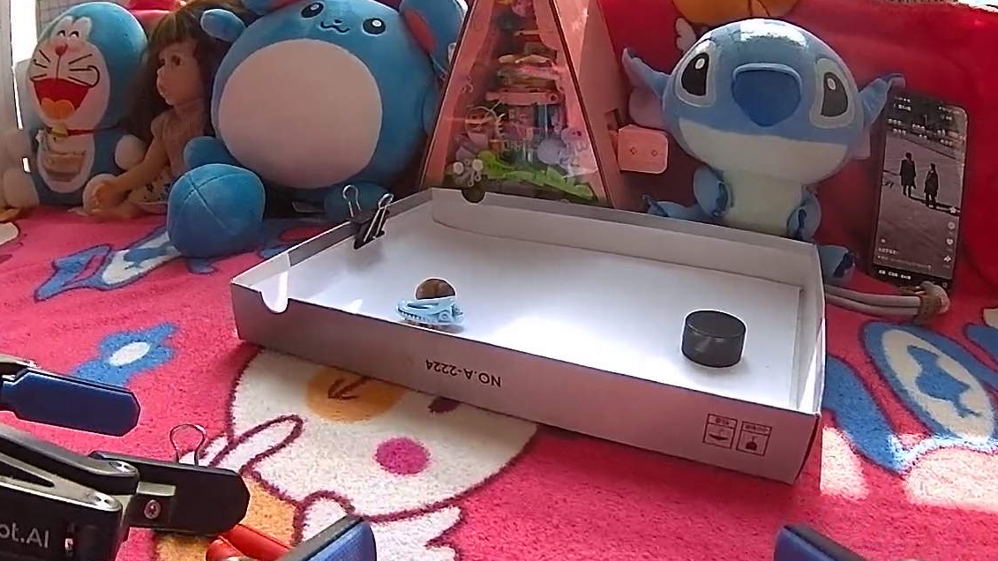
Operator: If sunlight bounced off a mirror at the phone and landed on the black cap seen at (713, 340), which way in the frame would the reflected light travel, left or right?
Robot: left
Operator: Which has less clearance from the photo's bottom edge, the black cap seen at (713, 340) or the phone?
Robot: the black cap
Operator: From the camera's view, which of the two is not the leftmost: the phone or the black cap seen at (713, 340)?
Robot: the phone
